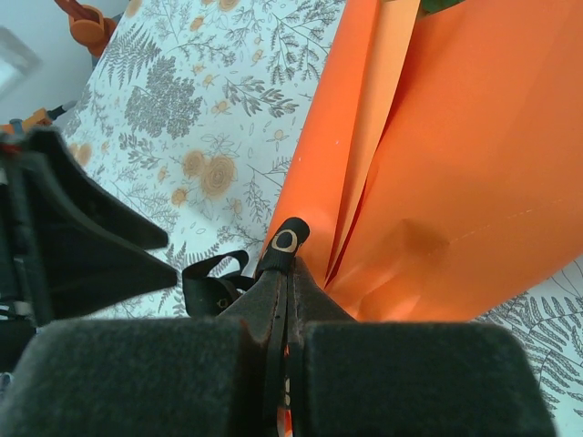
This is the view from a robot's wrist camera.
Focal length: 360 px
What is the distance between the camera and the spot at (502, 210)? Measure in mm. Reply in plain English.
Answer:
From the lens, the spot at (502, 210) is about 168 mm away.
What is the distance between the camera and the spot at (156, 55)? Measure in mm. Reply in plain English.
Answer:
From the lens, the spot at (156, 55) is about 469 mm away.
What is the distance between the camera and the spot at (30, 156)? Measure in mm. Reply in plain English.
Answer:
From the lens, the spot at (30, 156) is about 179 mm away.
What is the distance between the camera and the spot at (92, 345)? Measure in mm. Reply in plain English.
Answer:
From the lens, the spot at (92, 345) is about 33 mm away.
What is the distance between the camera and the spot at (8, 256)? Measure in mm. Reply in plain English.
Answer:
From the lens, the spot at (8, 256) is about 186 mm away.
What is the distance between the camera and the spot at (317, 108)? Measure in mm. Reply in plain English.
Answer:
From the lens, the spot at (317, 108) is about 250 mm away.
